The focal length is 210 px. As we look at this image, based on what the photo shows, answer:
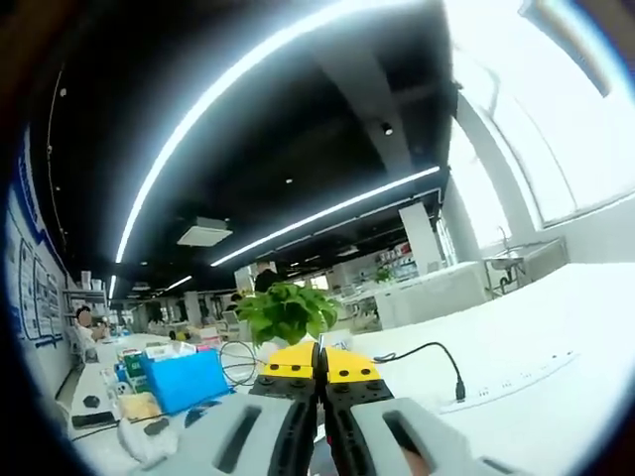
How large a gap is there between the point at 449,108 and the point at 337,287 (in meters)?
4.375

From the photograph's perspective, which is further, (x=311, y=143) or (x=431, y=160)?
(x=431, y=160)

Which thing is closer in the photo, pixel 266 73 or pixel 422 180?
pixel 266 73

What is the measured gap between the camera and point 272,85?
1492mm

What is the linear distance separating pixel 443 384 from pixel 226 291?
550.4 centimetres

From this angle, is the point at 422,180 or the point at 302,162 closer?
the point at 302,162

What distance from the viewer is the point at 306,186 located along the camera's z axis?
3.308 metres

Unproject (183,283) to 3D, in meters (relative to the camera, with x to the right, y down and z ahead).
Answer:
(-4.183, 1.085, 4.891)

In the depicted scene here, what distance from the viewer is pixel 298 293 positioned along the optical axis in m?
0.658

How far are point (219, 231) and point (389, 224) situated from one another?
13.324 ft

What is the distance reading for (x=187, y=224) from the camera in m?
3.189

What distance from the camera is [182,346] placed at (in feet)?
1.299

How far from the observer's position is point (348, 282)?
16.941 feet

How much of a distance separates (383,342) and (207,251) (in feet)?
15.727

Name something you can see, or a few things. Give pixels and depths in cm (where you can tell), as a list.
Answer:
- blue box [184, 380]: 34.5 cm
- potted plant [286, 312]: 63.0 cm
- person [84, 322]

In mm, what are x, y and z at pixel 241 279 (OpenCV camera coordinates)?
(-2170, 840, 4842)

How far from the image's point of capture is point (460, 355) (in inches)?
14.91

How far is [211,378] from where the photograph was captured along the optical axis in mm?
420
